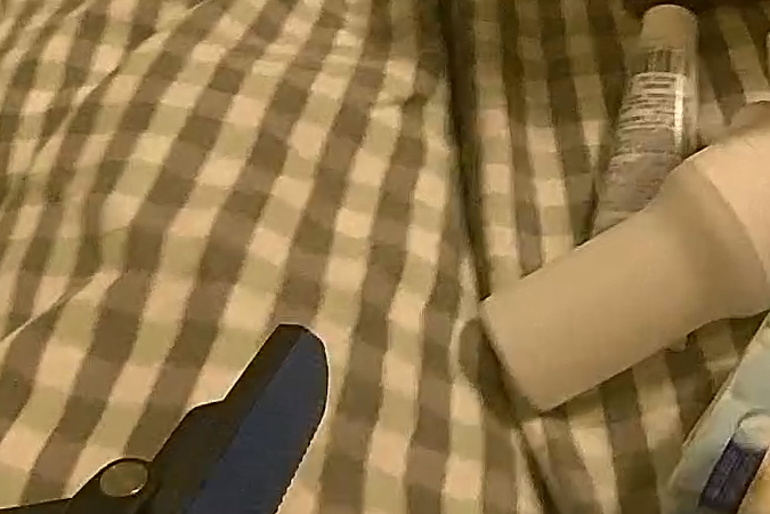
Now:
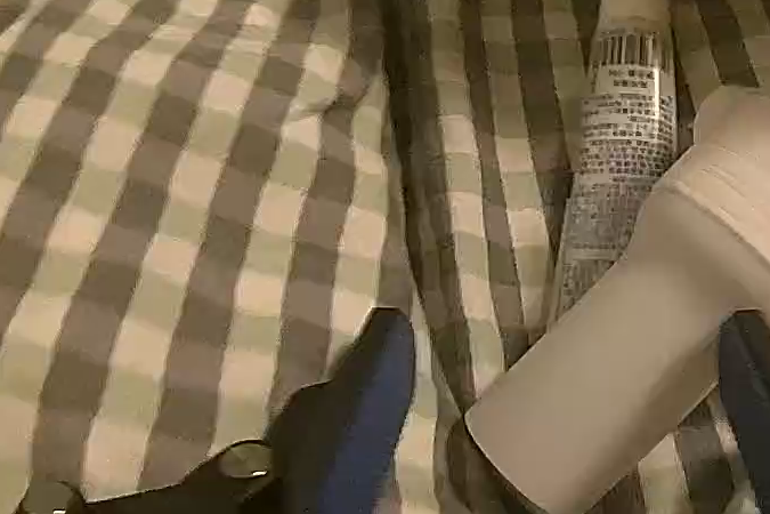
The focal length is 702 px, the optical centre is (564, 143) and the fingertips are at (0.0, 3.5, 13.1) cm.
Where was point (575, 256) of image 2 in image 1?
[607, 216]
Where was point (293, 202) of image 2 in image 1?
[379, 164]
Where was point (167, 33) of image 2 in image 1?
[275, 49]
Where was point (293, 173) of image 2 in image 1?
[379, 144]
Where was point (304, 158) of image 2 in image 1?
[387, 135]
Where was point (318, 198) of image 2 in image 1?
[397, 164]
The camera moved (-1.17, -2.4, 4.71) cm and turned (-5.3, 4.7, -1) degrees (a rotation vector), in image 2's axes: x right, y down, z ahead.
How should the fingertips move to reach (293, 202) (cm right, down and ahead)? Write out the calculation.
In image 1: (379, 164)
Lens distortion: small
With the camera's turn undone = (379, 164) rotated by (5.3, -4.7, 1) degrees = (316, 95)
Shift in y = 95 - 202 = -107 px
Pixels from centre = 95 - 143 = -48 px
Depth = (focal length * move down - pixels from centre * move ahead) / shift = (702 * (-2.4) - (-48) * 4.71) / (-107) = (-1684.8 - (-226.08)) / (-107) = -1458.72 / (-107) = 13.6 cm
Right of the camera ~ -5.5 cm
Down from the camera ~ 1.2 cm
Offset = (right, down, depth) - fingertips = (-5.5, 1.2, 13.6) - (0.0, 3.5, 13.1) = (-5.5, -2.3, 0.5) cm
Would closing now pinch that exact spot? no
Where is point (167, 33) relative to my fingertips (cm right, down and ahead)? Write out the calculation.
In image 1: (275, 49)
Lens distortion: significant, but it mostly cancels in the depth
With the camera's turn undone = (275, 49) rotated by (5.3, -4.7, 1) degrees = (202, -29)
Shift in y = -29 - 33 = -62 px
Pixels from centre = -29 - 143 = -172 px
Depth = (focal length * move down - pixels from centre * move ahead) / shift = (702 * (-2.4) - (-172) * 4.71) / (-62) = (-1684.8 - (-810.12)) / (-62) = -874.68 / (-62) = 14.1 cm
Right of the camera ~ -9.1 cm
Down from the camera ~ -2.5 cm
Offset = (right, down, depth) - fingertips = (-9.1, -2.5, 14.1) - (0.0, 3.5, 13.1) = (-9.1, -6.0, 1.0) cm
Would closing now pinch that exact spot? no
